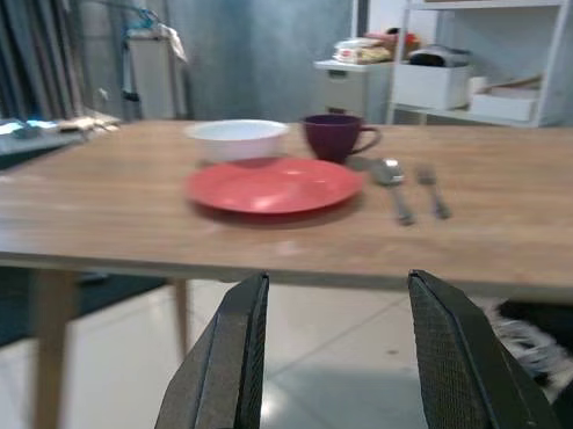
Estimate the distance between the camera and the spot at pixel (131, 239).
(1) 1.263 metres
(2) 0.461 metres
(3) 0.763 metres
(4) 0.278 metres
2
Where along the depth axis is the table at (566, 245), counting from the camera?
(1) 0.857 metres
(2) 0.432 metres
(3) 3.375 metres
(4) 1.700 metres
2
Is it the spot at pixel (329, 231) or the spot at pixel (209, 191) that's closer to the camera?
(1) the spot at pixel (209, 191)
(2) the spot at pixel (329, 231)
2
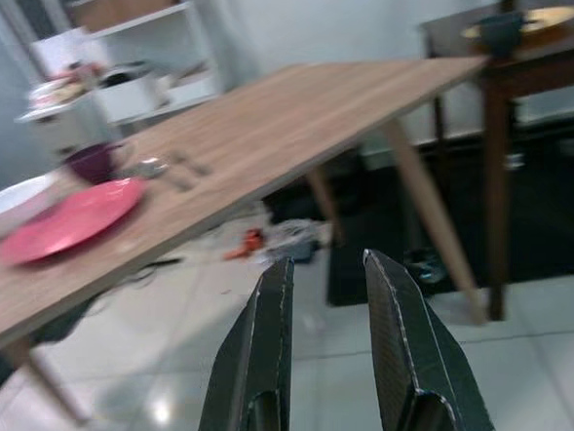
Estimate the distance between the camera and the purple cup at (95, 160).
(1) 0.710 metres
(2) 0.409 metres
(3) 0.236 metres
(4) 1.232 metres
1
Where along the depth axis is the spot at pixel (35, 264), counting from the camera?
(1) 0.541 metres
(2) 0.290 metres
1
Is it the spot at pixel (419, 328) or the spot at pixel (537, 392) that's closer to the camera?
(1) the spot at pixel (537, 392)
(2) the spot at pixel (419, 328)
2
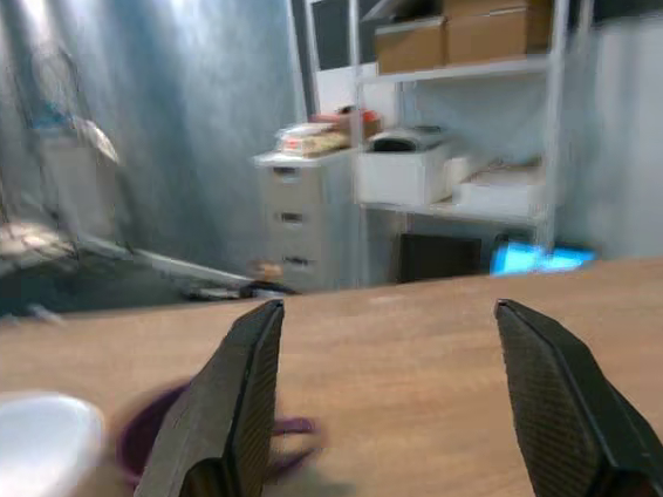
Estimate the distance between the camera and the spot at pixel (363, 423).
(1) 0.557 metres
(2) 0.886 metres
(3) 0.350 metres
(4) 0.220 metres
3
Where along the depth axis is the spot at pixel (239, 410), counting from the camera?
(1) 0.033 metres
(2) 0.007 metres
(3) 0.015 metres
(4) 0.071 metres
4
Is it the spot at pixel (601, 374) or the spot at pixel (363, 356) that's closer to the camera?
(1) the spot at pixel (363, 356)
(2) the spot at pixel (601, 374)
2
